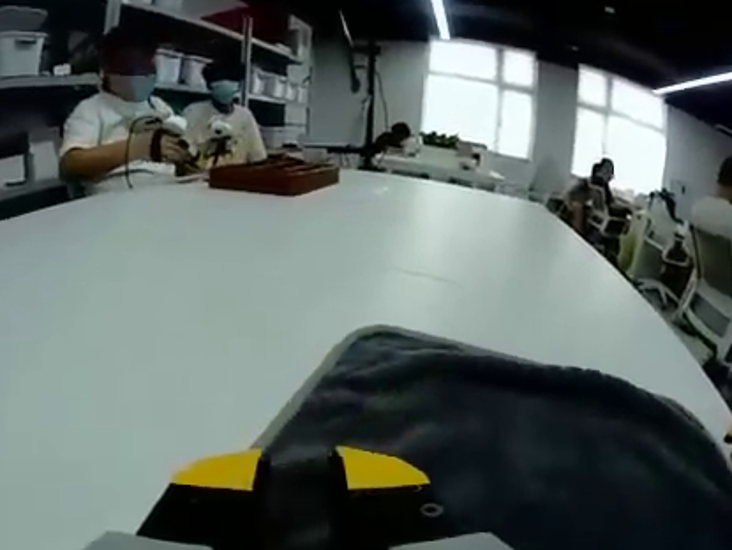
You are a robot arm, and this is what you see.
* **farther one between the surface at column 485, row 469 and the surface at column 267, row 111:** The surface at column 267, row 111.
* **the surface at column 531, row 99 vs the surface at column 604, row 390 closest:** The surface at column 604, row 390.
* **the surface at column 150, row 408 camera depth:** 0.176 m.
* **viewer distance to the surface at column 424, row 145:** 3.406 m.
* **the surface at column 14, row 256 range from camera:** 0.334 m.
